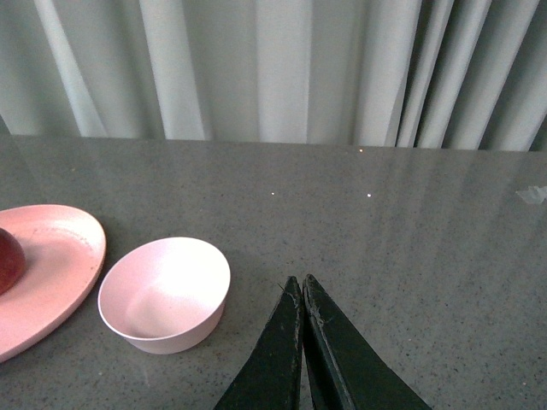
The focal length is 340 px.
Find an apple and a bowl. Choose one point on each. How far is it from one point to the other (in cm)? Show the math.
Apple: pixel (12, 255), depth ≈ 35.8 cm
Bowl: pixel (162, 296), depth ≈ 35.5 cm
Difference in the image plane ≈ 16.7 cm
Depth difference = 35.8 − 35.5 = 0.3 cm
Total distance = √(difference in the image plane² + depth difference²) = √(16.7² + 0.3²) = 16.7 cm
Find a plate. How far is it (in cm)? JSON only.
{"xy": [61, 239], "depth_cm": 42.6}
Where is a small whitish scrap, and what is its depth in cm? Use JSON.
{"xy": [531, 194], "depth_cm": 51.9}
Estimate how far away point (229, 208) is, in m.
0.485
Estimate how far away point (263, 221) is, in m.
0.462
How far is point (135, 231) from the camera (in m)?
0.445
